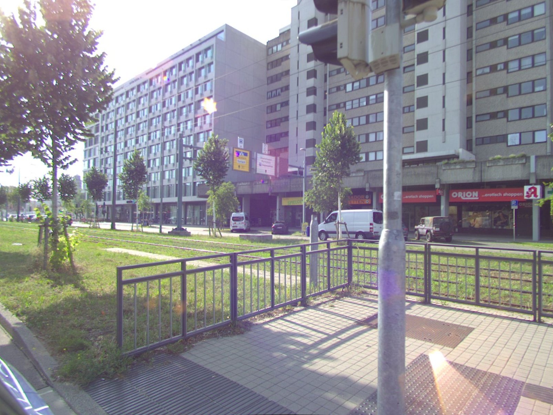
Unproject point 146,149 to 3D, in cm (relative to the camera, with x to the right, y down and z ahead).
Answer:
(-2759, -1192, 7403)

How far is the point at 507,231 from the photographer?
3340 centimetres

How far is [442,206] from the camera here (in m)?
37.8

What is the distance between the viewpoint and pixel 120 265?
32.1 ft

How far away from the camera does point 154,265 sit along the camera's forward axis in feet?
32.5

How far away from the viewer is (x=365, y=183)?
120 feet

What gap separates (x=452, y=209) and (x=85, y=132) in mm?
36862

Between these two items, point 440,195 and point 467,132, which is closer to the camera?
point 440,195

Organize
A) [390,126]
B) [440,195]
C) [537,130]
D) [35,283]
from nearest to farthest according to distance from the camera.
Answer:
[390,126]
[35,283]
[440,195]
[537,130]

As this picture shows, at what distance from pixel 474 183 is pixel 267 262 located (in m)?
25.4

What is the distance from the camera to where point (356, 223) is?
24383mm

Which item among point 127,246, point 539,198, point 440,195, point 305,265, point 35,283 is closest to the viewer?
point 35,283

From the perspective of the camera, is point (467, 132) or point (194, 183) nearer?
point (467, 132)

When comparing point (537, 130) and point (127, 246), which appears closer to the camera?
point (127, 246)

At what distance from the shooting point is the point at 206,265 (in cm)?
1031

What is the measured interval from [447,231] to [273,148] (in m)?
42.6

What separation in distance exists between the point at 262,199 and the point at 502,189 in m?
32.7

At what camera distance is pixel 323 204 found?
33.6 m

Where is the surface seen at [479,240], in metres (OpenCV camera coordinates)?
(17.59, 2.79, 29.33)

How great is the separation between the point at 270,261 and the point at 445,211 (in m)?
26.5

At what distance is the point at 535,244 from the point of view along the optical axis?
25.5m

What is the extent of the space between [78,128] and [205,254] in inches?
264

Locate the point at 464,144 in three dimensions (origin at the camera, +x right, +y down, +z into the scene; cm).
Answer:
(2281, -740, 4121)
